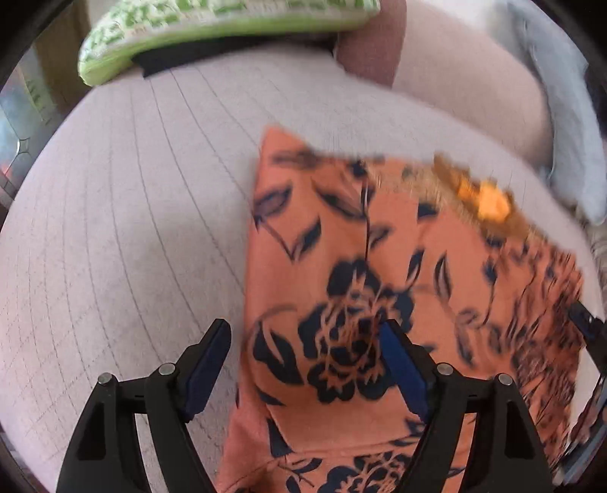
Measure how far the seat near (114, 228) and pixel (400, 251) are from each other. I need it in cm. Don't use digits.
Answer:
twenty-two centimetres
Which is farther from the spot the photo was taken from, pixel (365, 109) or pixel (327, 214)?
Answer:
pixel (365, 109)
Which object lies further away from the lens, the seat near (114, 228) or pixel (211, 91)?
Answer:
pixel (211, 91)
Pixel (400, 251) — depth (cm)? Don't use digits.
Answer:
fourteen centimetres
